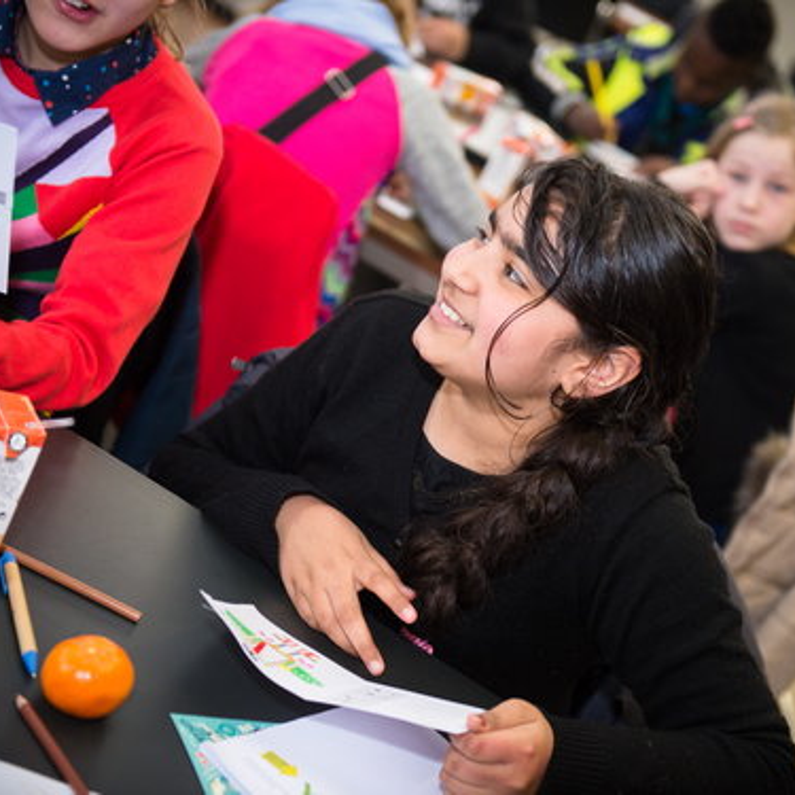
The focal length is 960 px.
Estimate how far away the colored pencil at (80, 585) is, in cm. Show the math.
Edges: (5, 550), (141, 618)
True span across the view: about 14.3 cm
Apparent span = sqrt((141 - 5)^2 + (618 - 550)^2) = 152 px
Distance = focal length * true span / apparent span = 960 * 14.3 / 152 = 90.3 cm
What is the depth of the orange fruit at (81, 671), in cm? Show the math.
Edges: (38, 676), (135, 676)
True span across the view: about 7.9 cm
Apparent span = 135 - 38 = 97 px
Distance = focal length * true span / apparent span = 960 * 7.9 / 97 = 78.2 cm
